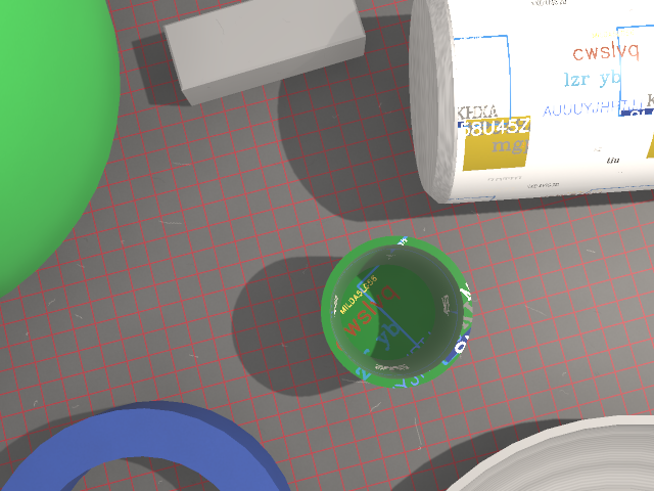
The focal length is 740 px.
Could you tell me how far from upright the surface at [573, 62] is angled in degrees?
80
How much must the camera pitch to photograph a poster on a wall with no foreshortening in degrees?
84
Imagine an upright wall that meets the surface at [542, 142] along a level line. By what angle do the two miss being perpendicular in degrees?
41
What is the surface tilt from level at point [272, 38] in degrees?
0
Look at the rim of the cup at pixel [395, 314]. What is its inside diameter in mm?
42
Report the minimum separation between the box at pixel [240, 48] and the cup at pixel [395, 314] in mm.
75
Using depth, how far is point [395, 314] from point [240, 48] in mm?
111
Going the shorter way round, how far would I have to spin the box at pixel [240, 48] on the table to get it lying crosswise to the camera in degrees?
17
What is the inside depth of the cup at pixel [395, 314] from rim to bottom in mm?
36
